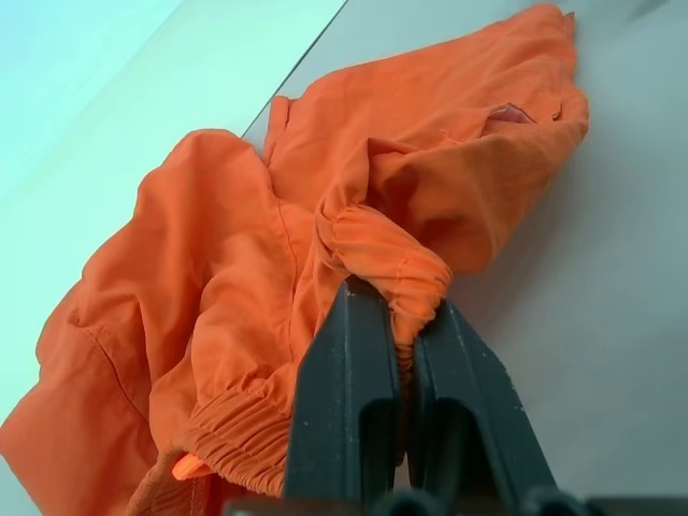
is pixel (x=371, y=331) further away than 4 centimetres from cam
Yes
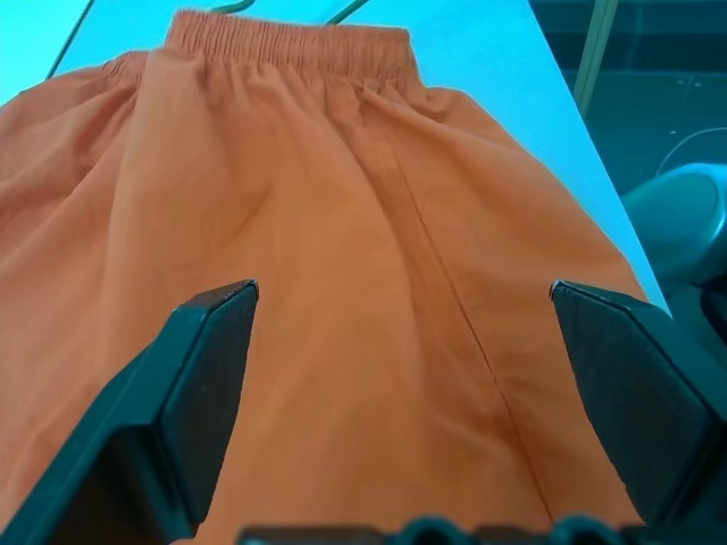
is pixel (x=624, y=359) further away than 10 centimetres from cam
No
